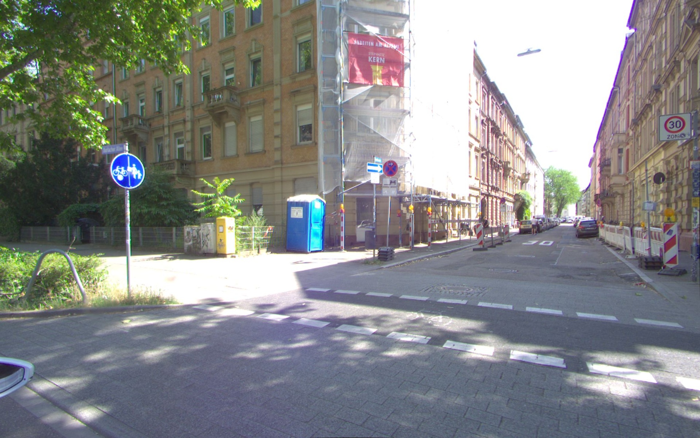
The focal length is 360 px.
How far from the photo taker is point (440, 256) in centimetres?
1596

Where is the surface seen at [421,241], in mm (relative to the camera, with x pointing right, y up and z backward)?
(4125, -862, -20731)

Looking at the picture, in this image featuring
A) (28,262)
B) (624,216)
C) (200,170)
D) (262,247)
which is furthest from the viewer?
(624,216)

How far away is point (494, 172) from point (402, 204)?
25.9 meters

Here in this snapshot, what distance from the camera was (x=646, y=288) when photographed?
26.4ft

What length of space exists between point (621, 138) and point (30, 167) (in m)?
45.6

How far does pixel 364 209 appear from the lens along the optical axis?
1843 centimetres

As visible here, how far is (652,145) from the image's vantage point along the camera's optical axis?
22.3m

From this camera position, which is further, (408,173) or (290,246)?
(408,173)

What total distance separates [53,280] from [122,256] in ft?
25.9

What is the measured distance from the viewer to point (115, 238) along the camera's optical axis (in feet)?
58.6

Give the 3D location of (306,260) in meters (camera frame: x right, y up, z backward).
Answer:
(-1.49, -1.13, -12.15)

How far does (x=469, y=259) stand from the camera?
14171mm

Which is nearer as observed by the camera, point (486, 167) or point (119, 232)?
point (119, 232)

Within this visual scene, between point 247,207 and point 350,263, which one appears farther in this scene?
point 247,207

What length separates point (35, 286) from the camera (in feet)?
21.2

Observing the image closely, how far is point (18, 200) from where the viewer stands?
72.8 ft

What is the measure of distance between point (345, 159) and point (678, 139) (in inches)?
420

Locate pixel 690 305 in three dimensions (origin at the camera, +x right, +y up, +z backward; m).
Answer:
(5.67, -1.28, -5.98)

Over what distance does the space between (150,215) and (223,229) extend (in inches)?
218

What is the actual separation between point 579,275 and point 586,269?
1.49 metres

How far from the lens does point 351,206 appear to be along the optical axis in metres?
17.9

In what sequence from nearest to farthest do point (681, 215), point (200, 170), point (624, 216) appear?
point (681, 215) < point (200, 170) < point (624, 216)
